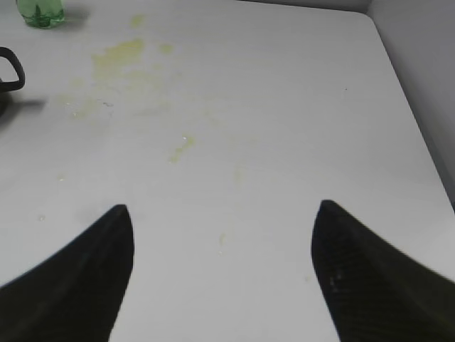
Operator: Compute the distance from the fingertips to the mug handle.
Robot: 37.5 cm
